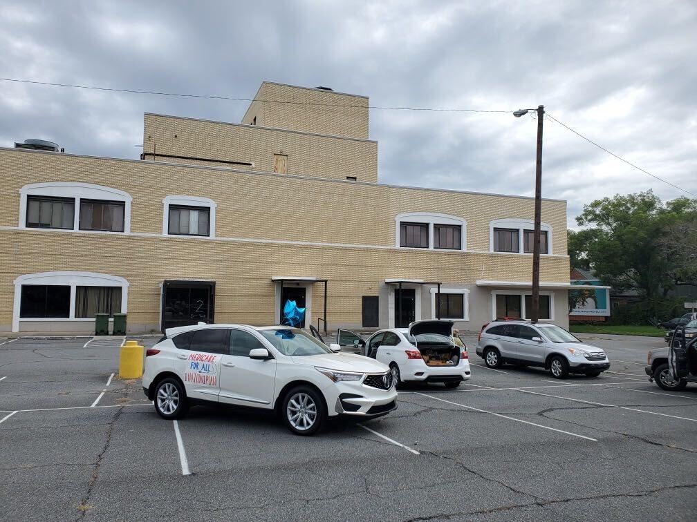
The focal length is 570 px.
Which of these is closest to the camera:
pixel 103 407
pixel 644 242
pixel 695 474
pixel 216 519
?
pixel 216 519

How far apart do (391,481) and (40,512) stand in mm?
3402

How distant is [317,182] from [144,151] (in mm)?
10781

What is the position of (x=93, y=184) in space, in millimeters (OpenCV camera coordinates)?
(-12507, -3740, 27750)

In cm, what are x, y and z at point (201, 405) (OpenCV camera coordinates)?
(-244, 240, 941)

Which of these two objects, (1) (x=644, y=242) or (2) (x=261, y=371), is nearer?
(2) (x=261, y=371)

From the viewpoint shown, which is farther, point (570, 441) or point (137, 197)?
point (137, 197)

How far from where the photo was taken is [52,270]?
1053 inches

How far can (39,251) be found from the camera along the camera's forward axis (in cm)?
2659

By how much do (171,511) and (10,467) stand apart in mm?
2671

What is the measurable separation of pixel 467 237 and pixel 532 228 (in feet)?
17.2

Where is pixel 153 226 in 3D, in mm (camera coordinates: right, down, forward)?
(-9770, -1753, 28453)

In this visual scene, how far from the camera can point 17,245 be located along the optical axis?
2630 centimetres

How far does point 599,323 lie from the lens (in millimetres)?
57219

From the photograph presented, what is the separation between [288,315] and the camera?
2928 cm

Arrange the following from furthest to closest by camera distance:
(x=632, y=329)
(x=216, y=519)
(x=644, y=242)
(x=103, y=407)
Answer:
(x=644, y=242) → (x=632, y=329) → (x=103, y=407) → (x=216, y=519)

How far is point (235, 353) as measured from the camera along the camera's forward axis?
8953 millimetres

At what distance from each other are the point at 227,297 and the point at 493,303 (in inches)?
647

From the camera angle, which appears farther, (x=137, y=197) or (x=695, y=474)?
(x=137, y=197)

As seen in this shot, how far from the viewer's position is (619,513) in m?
5.24

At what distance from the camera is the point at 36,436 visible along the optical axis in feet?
26.7

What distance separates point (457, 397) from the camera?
40.3 feet

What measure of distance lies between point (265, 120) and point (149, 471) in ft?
112
